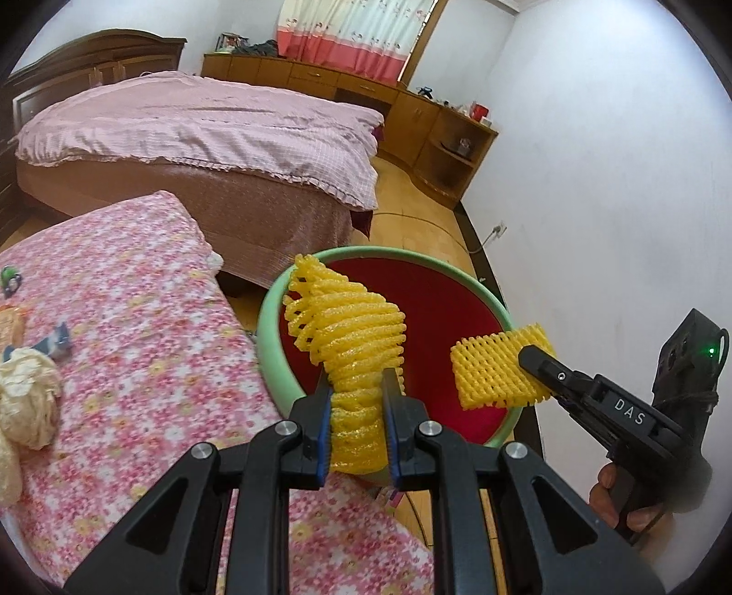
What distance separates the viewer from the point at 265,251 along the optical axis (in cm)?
71.9

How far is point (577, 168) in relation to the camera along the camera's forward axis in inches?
35.32

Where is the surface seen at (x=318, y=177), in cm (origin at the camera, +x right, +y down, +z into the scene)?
(-10.7, -30.2, 62.9)

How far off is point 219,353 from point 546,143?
173.9cm

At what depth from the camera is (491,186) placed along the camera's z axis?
171.7cm

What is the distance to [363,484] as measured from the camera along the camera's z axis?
153 mm

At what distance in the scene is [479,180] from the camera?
6.284ft

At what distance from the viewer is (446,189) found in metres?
2.260

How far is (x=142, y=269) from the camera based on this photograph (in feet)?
0.644

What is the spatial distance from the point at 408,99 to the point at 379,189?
117.8 centimetres

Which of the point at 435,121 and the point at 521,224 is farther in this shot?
the point at 435,121

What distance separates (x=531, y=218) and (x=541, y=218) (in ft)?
0.261

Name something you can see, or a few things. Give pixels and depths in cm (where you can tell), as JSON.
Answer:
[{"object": "pink cover", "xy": [206, 133], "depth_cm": 61.3}, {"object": "cream crumpled wad", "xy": [28, 398]}, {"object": "yellow foam fruit net", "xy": [348, 330]}, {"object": "pink flowered cloth", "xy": [137, 330], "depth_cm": 16.1}]

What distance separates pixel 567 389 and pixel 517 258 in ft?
4.417

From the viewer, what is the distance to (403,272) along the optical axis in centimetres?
32.7

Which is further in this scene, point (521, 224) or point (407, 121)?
point (407, 121)

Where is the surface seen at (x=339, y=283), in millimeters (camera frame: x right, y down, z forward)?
(-10, -8, 119)

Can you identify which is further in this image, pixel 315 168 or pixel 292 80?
pixel 292 80
